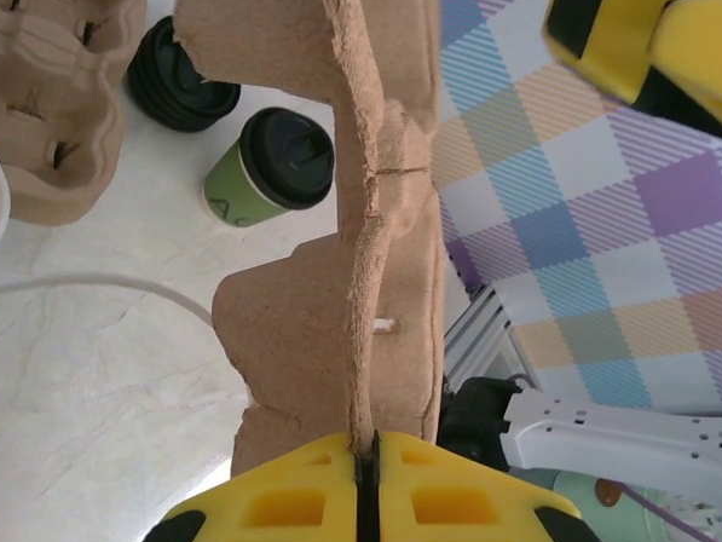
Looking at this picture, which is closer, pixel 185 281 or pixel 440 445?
pixel 185 281

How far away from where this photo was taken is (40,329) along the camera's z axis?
13.44 inches

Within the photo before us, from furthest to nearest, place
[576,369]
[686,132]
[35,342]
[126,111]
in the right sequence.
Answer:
[576,369], [686,132], [126,111], [35,342]

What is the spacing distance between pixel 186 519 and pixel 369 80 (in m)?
0.075

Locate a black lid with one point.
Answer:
(272, 171)

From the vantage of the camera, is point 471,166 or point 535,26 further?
point 471,166

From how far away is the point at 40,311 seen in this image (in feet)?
1.129

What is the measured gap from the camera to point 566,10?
178 millimetres

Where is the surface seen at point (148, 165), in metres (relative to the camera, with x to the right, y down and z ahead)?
(-0.192, -0.095, 0.428)

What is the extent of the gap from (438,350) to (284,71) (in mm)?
75

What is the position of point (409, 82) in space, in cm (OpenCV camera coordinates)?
(1.1, -4.2, 10.7)

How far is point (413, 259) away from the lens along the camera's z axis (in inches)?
4.36

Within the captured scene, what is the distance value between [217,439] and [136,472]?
69 millimetres

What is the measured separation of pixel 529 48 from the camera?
60.6 cm

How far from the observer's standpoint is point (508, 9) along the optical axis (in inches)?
23.60

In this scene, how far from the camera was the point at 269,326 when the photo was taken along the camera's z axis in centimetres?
13.4

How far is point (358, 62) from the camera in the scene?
8.2cm

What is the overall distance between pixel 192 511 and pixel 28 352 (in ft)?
1.136

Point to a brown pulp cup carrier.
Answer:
(346,289)
